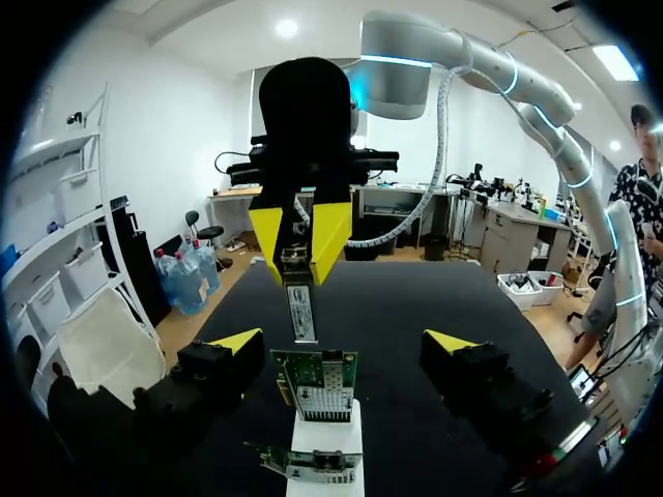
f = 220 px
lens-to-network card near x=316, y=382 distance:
15.9 cm
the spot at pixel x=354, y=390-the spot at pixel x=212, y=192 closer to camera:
the spot at pixel x=354, y=390
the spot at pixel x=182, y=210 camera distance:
190.9 cm
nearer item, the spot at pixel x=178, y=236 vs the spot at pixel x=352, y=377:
the spot at pixel x=352, y=377
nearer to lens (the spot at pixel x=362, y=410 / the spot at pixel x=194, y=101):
the spot at pixel x=362, y=410
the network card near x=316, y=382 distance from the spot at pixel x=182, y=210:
252.7 cm
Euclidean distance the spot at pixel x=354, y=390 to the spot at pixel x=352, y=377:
13.3 cm
